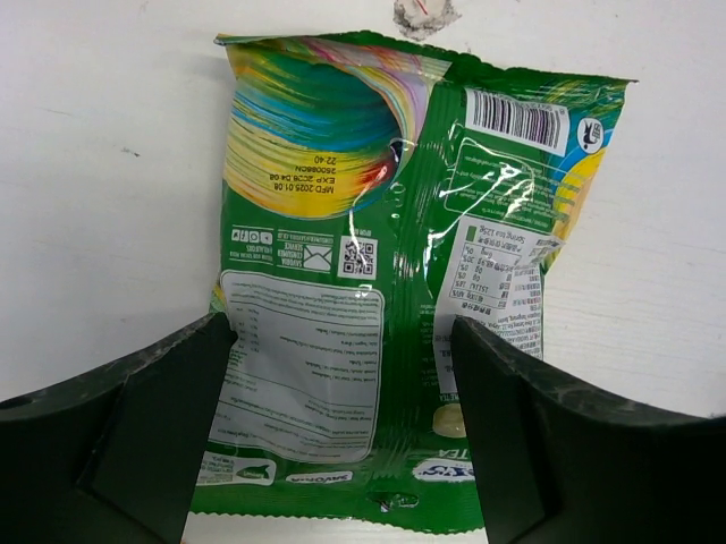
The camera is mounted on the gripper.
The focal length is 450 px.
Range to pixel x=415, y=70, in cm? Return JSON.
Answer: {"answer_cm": 12.6}
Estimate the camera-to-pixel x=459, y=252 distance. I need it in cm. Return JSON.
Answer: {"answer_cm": 13.0}
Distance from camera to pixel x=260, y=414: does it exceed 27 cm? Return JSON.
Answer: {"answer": false}
